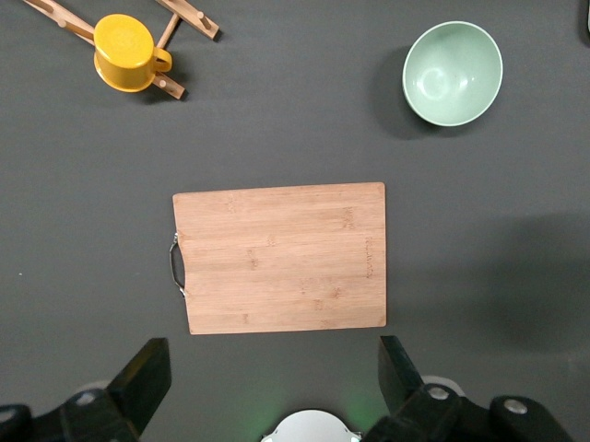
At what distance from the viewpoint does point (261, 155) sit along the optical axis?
55.5cm

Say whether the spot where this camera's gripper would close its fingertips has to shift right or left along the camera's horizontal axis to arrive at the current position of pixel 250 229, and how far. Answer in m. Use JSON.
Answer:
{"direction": "left", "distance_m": 0.065}

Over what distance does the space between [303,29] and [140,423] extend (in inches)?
21.15

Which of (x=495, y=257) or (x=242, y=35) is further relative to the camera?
(x=495, y=257)

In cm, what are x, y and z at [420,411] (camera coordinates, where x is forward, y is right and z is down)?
(9.7, 3.4, 5.1)

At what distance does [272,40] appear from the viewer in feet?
1.719

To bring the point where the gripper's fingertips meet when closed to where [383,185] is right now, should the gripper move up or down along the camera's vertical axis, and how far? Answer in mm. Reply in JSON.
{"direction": "up", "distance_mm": 123}

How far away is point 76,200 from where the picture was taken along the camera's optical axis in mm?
571

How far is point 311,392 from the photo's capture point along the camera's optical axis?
62.7 cm

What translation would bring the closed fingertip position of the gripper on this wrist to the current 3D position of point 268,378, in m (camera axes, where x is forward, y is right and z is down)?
(0.459, -0.040, 0.206)

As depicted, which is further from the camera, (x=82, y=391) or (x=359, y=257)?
(x=359, y=257)

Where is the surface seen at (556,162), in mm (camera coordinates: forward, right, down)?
(550, 402, -97)

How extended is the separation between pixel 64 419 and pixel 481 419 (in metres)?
0.116

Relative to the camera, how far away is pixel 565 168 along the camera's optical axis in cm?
55.1

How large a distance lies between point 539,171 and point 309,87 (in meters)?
0.382

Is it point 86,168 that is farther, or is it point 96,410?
point 86,168

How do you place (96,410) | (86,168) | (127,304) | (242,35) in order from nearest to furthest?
(96,410) → (242,35) → (86,168) → (127,304)

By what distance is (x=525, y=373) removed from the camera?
2.015 feet

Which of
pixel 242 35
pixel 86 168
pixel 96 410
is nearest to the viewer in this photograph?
pixel 96 410

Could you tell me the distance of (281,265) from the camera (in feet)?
1.888

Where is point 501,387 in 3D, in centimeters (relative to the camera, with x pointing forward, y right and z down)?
(62.0, 35.6, 28.4)

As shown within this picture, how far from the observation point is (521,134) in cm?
54.3

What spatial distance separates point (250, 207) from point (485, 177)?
37.0cm

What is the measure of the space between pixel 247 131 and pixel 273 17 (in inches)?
6.61

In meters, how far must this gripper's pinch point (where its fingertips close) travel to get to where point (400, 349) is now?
0.059

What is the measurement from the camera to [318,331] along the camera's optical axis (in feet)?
1.988

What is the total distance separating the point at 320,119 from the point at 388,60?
0.431 ft
